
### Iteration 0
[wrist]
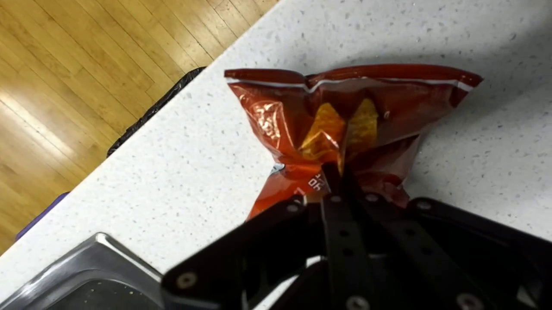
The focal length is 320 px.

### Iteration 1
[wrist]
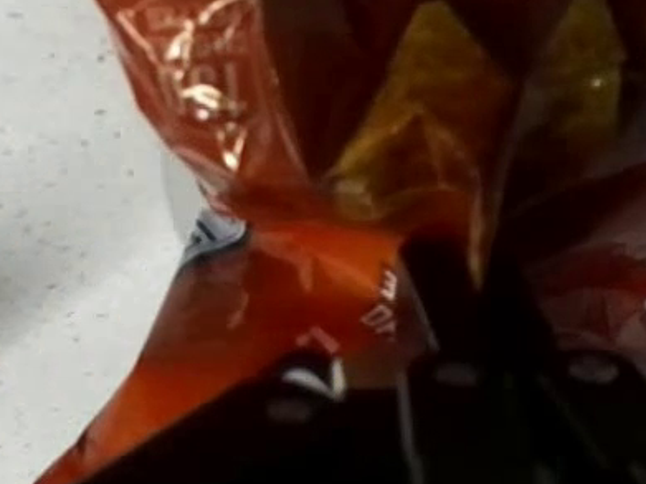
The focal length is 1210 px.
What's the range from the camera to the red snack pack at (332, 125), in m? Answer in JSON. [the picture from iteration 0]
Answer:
{"answer_m": 0.149}
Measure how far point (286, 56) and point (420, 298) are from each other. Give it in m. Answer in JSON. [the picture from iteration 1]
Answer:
{"answer_m": 0.034}
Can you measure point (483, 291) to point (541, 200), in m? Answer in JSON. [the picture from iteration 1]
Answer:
{"answer_m": 0.015}
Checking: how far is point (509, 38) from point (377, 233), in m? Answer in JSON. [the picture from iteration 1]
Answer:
{"answer_m": 0.031}
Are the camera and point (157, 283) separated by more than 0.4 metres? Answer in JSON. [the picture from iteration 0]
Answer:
{"answer": false}
